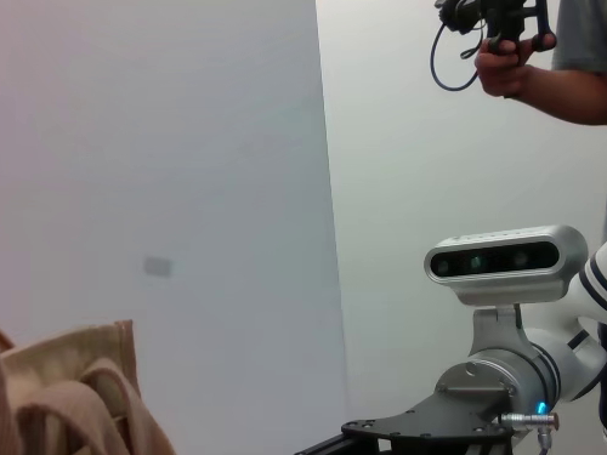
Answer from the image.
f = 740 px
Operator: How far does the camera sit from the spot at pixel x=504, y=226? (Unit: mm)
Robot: It's about 1684mm away.
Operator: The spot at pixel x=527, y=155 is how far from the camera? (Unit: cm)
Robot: Somewhere near 169.4cm.
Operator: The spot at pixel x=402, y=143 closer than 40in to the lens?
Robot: No
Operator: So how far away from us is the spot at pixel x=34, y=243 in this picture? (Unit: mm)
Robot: I'd say 860mm.
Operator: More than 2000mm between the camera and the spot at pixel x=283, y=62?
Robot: No
